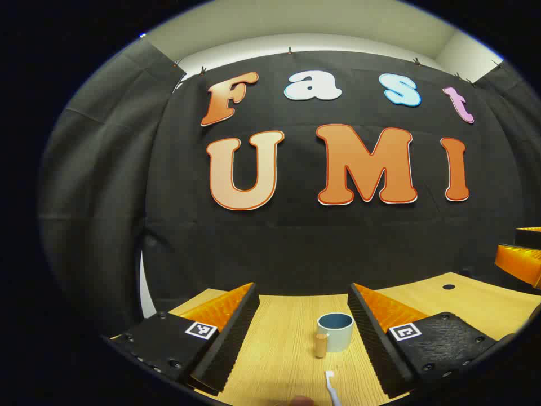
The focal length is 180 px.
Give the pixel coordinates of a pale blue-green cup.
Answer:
(335, 330)

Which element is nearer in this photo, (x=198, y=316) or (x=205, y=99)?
(x=198, y=316)

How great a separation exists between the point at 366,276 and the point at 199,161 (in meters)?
0.870

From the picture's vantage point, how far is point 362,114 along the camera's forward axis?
573 mm

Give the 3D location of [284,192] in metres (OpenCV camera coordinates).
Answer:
(0.049, -0.045, 0.647)

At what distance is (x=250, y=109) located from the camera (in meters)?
0.677

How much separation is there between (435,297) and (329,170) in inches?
26.03

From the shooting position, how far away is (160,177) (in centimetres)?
76.3

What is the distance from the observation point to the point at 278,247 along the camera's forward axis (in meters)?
0.653

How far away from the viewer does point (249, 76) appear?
69.2cm

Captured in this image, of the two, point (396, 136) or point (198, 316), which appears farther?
point (396, 136)

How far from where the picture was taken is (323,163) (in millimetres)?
615

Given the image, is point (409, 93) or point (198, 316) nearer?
point (198, 316)

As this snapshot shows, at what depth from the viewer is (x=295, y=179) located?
0.638 meters

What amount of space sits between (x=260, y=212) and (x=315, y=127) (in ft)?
1.384

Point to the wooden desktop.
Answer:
(278, 350)

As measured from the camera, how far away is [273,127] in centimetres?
65.3

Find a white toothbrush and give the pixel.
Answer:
(330, 388)

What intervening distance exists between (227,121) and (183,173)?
0.317 meters

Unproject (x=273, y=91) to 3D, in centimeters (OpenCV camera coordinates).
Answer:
(-1.6, -55.7, 65.9)
